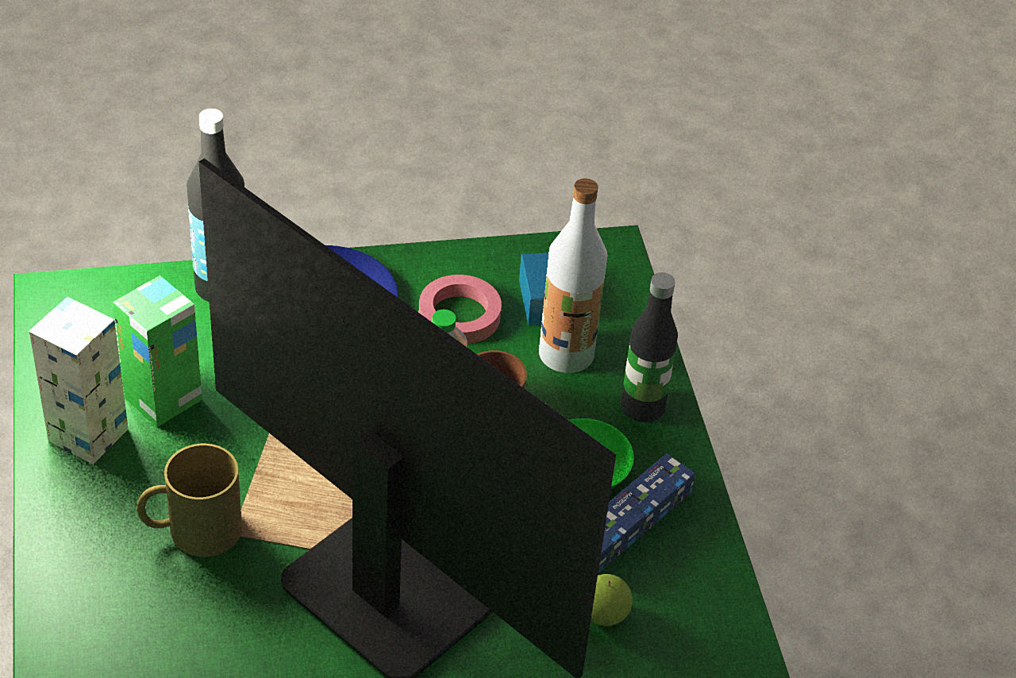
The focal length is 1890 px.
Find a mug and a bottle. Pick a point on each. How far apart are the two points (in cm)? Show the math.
Mug: pixel (199, 515), depth ~ 224.2 cm
Bottle: pixel (574, 287), depth ~ 244.1 cm
Gap in the image plane ~ 53.0 cm
Depth gap = 244.1 - 224.2 = 19.9 cm
Total distance = sqrt(gap in the image plane**2 + depth gap**2) = sqrt(53.0**2 + 19.9**2) = 56.6 cm
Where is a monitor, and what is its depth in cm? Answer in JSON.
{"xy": [402, 451], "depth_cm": 206.0}
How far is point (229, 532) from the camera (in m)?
2.289
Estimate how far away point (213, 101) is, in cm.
422.7
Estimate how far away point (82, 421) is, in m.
2.338
